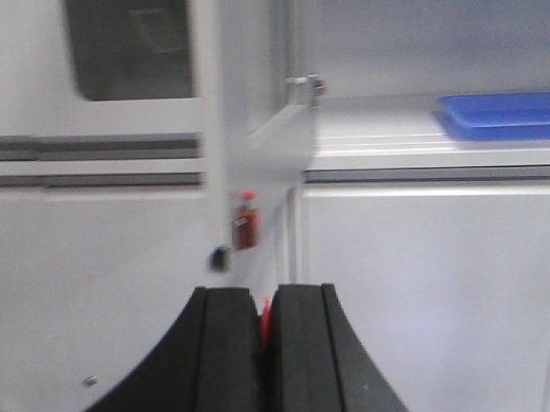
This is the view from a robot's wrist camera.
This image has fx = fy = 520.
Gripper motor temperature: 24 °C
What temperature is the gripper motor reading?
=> The gripper motor is reading 24 °C.
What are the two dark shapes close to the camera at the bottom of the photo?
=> They are the fingers of the gripper.
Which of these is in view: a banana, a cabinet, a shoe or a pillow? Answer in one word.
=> Cabinet
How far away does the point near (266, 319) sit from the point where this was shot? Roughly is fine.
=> 0.11 m
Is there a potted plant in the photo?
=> No, there isn't.
